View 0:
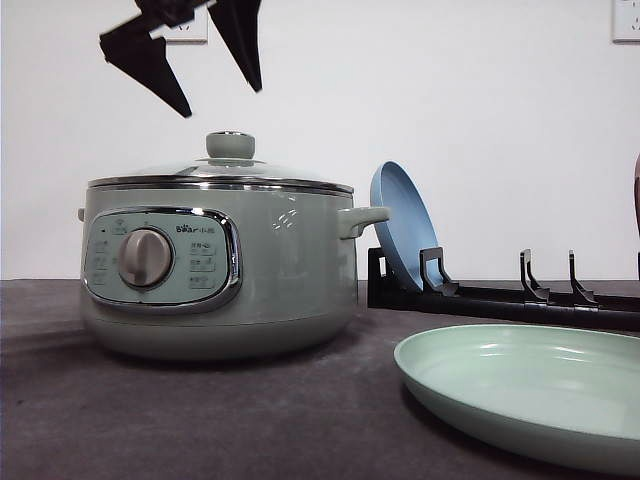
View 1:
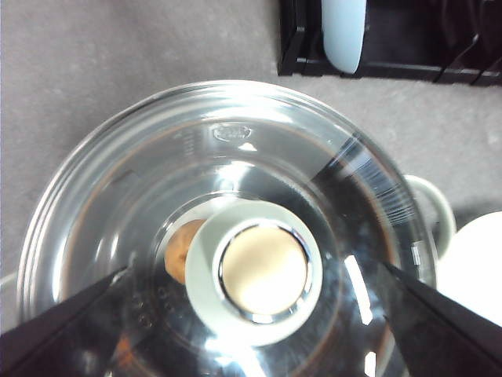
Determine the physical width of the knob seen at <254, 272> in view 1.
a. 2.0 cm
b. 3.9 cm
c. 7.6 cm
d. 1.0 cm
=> b
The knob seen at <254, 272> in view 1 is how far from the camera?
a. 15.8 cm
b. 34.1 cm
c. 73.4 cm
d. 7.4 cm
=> a
